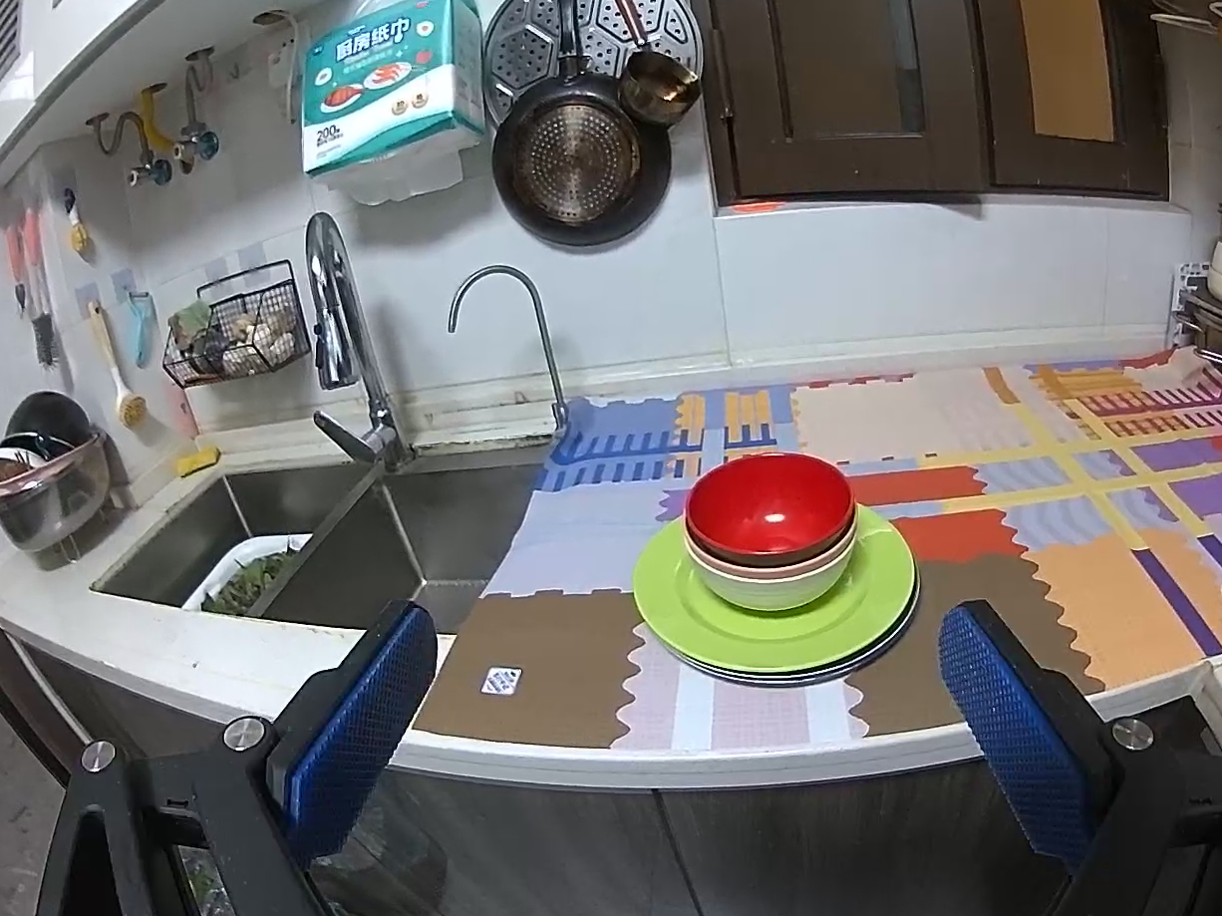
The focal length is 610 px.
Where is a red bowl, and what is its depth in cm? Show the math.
Position in the image: (780, 506)
Endpoints: (685, 522), (854, 497)
Span in pixels = √((854 - 685)² + (522 - 497)²) = 171 px
Real span ≈ 11.8 cm
Distance from the camera = focal length × real span / span in pixels = 610 × 11.8 / 171 = 42.1 cm
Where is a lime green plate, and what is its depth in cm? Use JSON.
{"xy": [697, 623], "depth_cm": 41.6}
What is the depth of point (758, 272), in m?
0.753
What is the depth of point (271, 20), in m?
0.563
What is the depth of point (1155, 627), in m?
0.337
